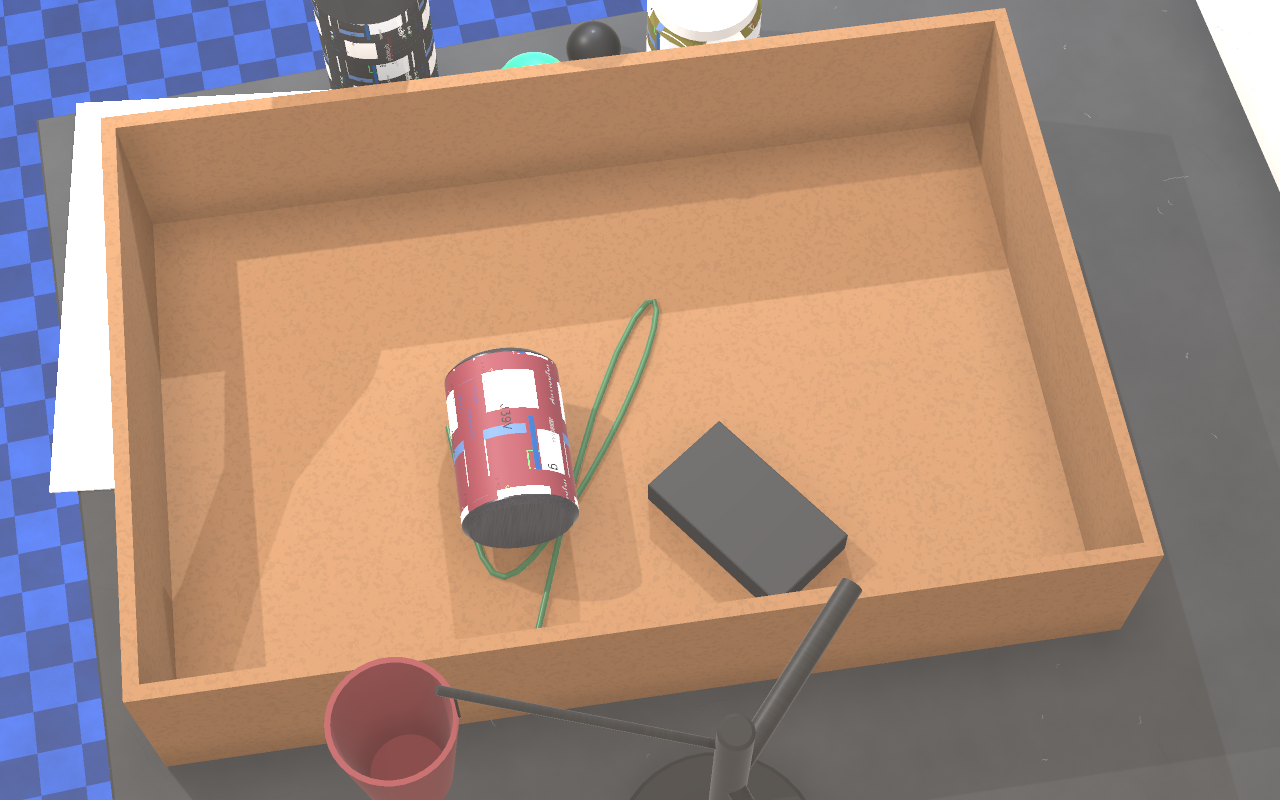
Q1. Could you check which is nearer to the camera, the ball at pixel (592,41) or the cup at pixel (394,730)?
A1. cup

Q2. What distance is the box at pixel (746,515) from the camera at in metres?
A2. 1.30

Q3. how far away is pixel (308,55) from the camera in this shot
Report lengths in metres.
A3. 2.55

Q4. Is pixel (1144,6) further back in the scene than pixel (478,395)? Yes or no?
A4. Yes

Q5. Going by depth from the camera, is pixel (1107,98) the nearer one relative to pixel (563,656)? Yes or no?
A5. No

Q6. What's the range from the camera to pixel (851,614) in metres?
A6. 1.20

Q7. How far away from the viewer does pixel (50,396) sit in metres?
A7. 2.33

